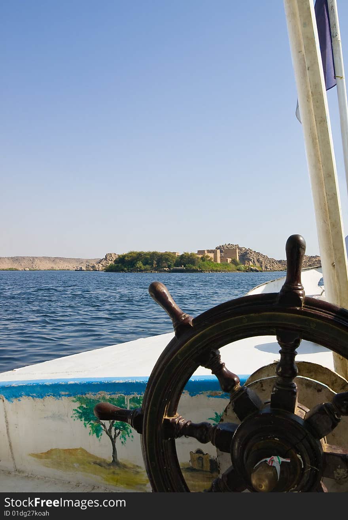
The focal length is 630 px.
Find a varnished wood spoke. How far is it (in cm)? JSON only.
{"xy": [286, 371], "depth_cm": 114.6}
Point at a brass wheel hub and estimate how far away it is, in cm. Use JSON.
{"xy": [276, 453], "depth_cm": 110.2}
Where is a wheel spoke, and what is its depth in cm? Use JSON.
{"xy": [200, 432], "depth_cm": 120.3}
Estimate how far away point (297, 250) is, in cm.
111.7
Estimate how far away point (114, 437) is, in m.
1.793
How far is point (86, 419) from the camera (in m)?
1.789
